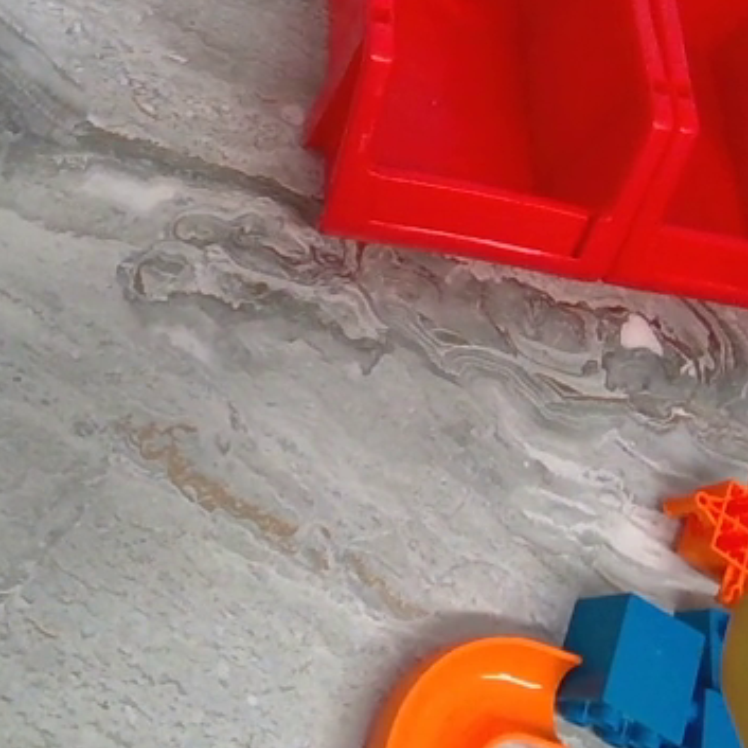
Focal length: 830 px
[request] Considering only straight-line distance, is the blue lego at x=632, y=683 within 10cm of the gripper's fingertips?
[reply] no
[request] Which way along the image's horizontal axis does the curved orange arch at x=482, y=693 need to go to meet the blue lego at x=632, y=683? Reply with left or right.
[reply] right
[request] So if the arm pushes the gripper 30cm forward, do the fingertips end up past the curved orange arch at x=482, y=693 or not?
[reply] yes
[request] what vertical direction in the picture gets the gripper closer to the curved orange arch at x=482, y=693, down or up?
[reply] down
